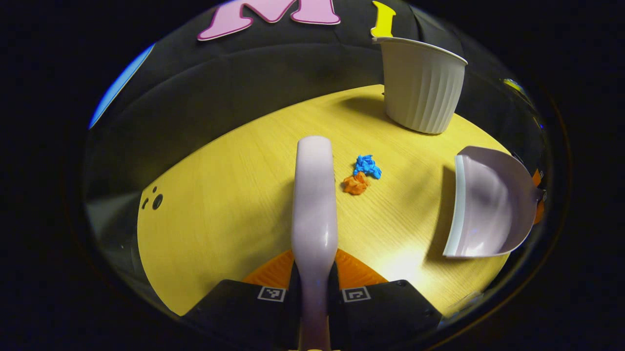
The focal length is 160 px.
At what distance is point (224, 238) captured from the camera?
0.587ft

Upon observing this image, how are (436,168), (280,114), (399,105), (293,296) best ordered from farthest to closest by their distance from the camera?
1. (280,114)
2. (399,105)
3. (436,168)
4. (293,296)

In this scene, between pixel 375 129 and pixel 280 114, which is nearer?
pixel 375 129

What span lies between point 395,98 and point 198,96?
41.2 cm

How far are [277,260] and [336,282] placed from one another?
54 millimetres

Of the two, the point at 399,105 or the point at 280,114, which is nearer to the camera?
the point at 399,105

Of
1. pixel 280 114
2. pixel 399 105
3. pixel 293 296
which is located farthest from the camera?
pixel 280 114

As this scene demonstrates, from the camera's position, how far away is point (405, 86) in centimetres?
21.2

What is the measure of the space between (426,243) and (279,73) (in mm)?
455

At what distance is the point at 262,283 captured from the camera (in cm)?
7.8

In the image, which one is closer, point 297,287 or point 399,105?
point 297,287

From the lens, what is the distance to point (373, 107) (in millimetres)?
357

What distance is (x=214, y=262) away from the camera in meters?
0.154

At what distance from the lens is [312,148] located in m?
0.146

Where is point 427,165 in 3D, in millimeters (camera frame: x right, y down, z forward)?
(201, -26, 215)

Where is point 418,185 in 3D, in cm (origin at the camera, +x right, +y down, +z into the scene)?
(16.1, 1.0, 19.6)

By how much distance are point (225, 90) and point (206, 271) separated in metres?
0.378

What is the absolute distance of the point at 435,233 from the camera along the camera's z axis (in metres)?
0.145

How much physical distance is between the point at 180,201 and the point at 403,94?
511 mm

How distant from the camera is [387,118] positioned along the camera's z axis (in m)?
0.317

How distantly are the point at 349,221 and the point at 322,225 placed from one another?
8.1 centimetres

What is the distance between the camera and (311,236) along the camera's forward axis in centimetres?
10.6

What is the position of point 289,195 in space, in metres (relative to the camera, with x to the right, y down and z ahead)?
(-0.032, 0.026, 0.215)
